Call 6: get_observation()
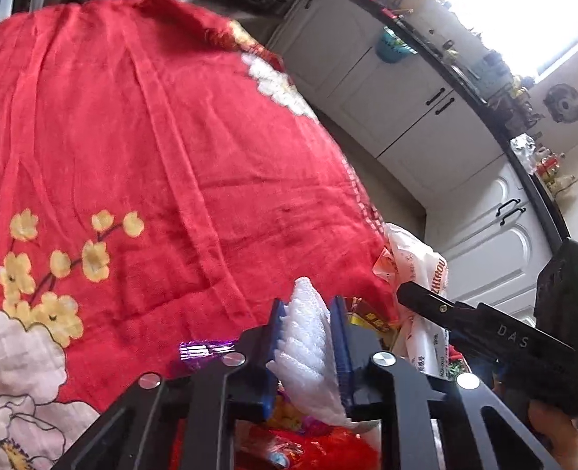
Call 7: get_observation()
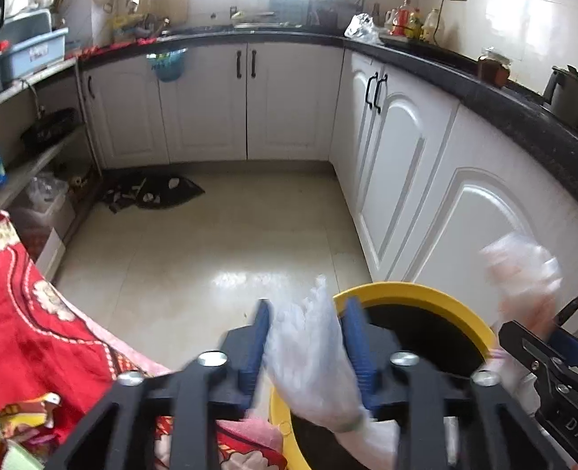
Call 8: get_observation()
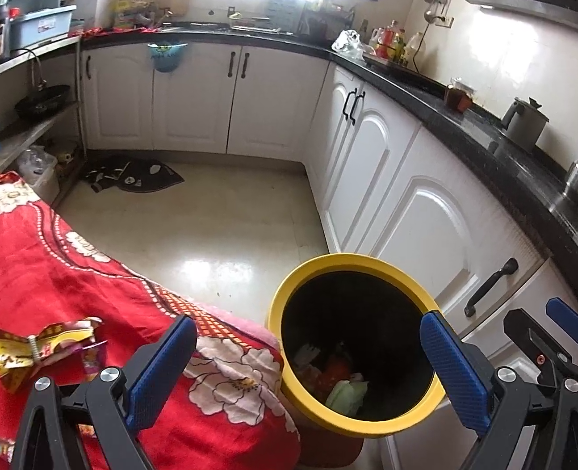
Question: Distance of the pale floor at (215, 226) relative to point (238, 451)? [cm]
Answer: Approx. 103.8 centimetres.

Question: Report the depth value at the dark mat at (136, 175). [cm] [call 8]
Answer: Approx. 124.5 centimetres.

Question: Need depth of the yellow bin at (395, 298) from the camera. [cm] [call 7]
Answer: Approx. 29.2 centimetres.

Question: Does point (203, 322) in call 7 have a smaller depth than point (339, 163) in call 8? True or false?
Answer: True.

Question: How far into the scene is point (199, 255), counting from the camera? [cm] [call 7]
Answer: Approx. 100.1 centimetres.

